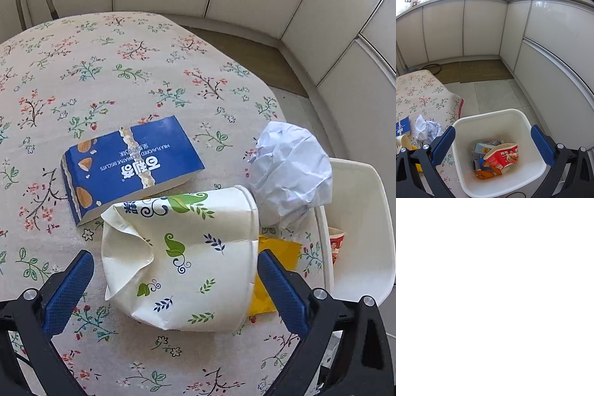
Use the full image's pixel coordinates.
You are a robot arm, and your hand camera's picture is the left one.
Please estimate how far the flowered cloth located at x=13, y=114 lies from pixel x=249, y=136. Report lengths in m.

Approx. 0.264 meters

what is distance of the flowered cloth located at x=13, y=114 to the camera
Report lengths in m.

Approx. 0.138 meters

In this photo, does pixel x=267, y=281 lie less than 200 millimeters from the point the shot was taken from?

Yep

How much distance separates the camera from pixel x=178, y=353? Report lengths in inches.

Approx. 4.7 inches

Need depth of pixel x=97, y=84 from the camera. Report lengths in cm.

Approx. 17.2 centimeters

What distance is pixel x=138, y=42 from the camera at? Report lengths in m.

Approx. 0.210 meters

